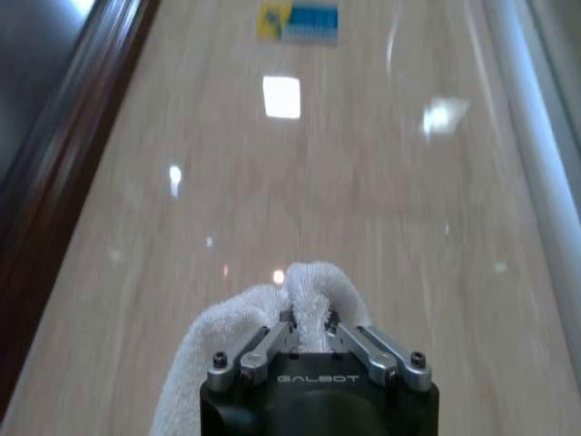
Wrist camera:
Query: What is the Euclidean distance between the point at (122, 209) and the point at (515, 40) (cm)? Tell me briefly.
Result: Approximately 53.1cm.
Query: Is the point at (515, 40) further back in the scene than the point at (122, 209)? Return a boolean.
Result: true
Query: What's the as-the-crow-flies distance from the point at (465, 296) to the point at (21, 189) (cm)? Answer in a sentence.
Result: It's about 47.7cm.
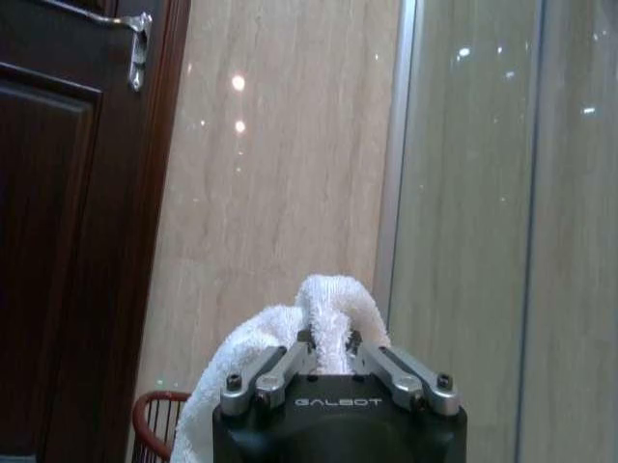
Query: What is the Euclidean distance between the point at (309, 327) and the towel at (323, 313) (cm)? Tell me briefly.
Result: Approximately 1.0cm.
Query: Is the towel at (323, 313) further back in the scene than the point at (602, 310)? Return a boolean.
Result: false
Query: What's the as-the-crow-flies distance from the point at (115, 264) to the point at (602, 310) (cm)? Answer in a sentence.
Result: It's about 87.2cm.
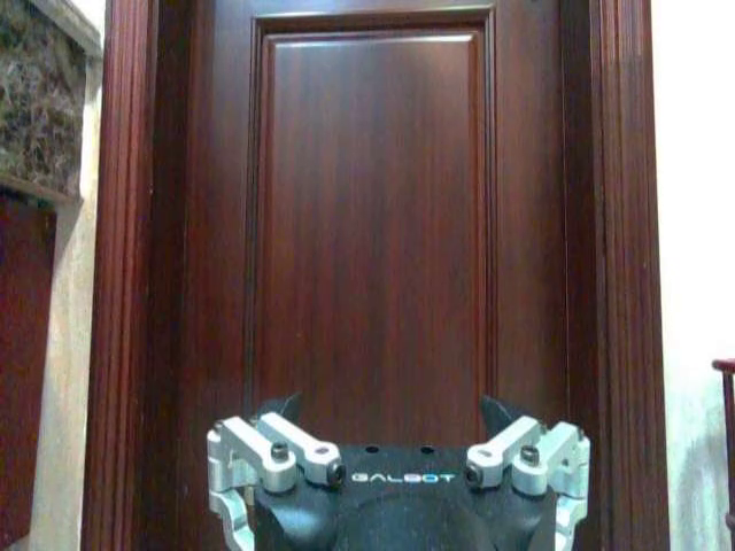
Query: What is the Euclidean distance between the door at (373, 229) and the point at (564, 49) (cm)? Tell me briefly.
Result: Approximately 40.9cm.
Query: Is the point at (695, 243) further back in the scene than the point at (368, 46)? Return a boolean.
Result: false
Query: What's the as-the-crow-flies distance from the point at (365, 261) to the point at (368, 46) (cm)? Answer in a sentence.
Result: It's about 29.9cm.
